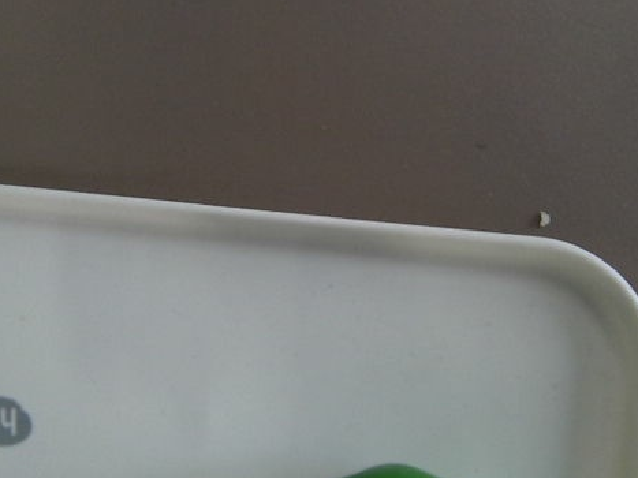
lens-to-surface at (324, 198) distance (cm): 20.5
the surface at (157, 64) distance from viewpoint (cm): 21.6
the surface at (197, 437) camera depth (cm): 20.6
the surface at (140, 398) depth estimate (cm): 21.0
